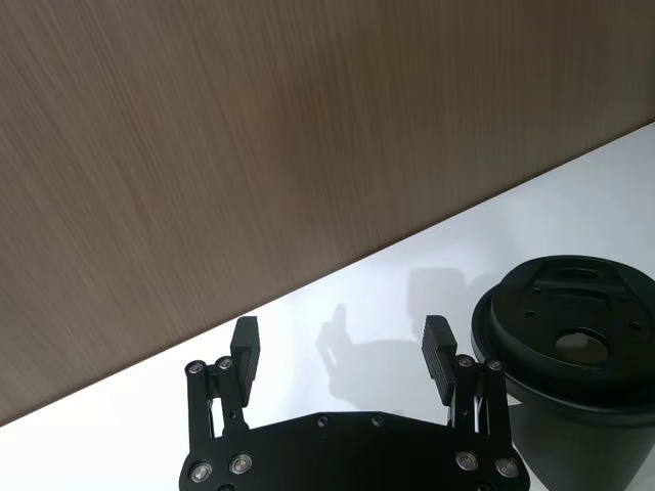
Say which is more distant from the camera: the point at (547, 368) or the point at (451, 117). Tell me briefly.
That would be the point at (451, 117).

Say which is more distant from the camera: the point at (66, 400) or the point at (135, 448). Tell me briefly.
That would be the point at (66, 400).

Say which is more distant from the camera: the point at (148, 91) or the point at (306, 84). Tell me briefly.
That would be the point at (306, 84).

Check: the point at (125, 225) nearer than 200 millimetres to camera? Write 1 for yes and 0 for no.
0

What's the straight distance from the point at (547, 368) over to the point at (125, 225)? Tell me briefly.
It comes to 308 millimetres.

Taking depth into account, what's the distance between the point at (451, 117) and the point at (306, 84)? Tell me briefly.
That's roughly 173 millimetres.

